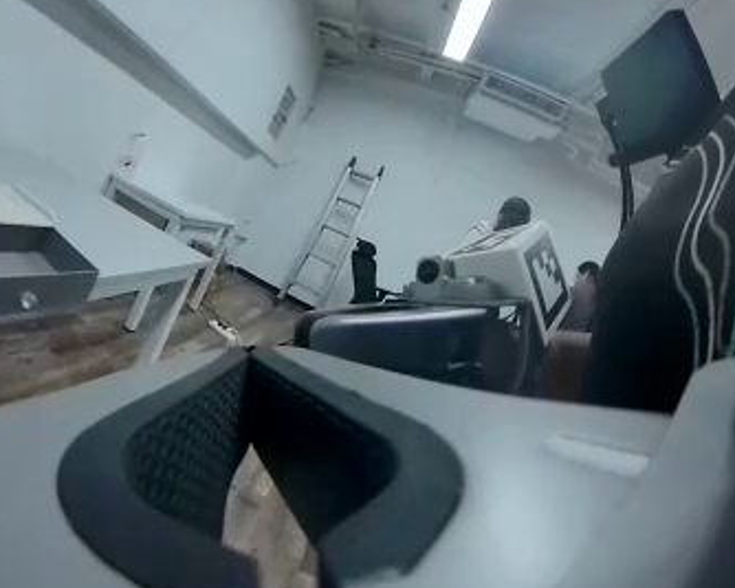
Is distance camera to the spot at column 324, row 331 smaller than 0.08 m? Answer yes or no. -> No.
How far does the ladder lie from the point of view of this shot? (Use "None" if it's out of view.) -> Approx. 3.83 m.
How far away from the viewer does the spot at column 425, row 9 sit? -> Approx. 2.47 m.
